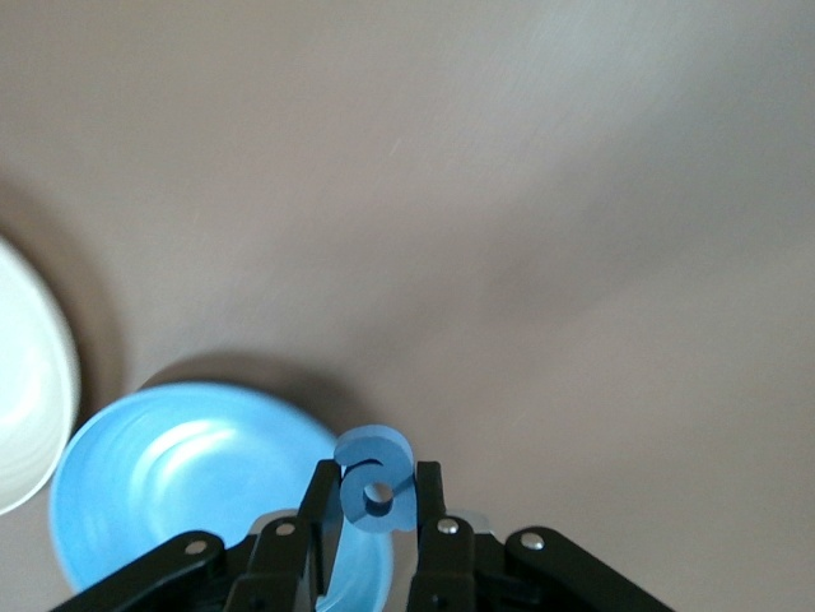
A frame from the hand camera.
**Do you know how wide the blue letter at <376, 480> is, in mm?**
22

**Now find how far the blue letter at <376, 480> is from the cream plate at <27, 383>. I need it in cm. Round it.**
26

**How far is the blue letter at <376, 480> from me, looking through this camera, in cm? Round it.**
15

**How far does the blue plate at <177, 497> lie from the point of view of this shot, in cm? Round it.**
30

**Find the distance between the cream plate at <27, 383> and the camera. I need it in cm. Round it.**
29

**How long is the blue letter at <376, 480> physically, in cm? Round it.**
3

